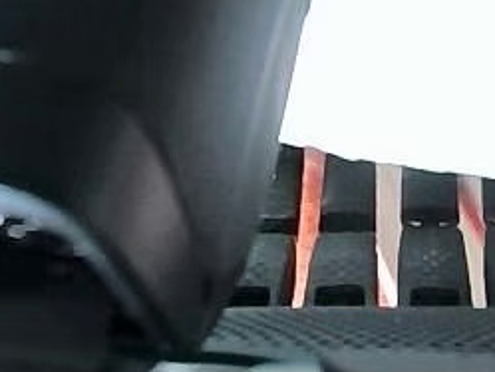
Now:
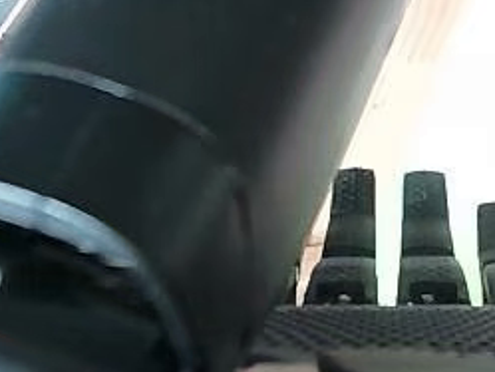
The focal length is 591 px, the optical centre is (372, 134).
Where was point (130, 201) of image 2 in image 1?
on the gripper
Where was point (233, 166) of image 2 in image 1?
on the gripper
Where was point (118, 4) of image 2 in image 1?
on the gripper
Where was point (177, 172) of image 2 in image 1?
on the gripper
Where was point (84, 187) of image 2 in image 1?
on the gripper
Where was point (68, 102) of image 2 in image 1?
on the gripper
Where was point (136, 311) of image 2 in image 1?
on the gripper
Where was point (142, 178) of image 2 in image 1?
on the gripper
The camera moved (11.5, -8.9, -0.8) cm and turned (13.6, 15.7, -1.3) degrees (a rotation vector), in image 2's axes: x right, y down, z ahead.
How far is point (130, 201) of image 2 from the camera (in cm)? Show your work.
Same point in image 1: it moves with the camera, so can't triangulate
Depth by eye: about 5.0 cm
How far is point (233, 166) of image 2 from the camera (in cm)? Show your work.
Same point in image 1: it moves with the camera, so can't triangulate
Depth by eye: about 5.6 cm
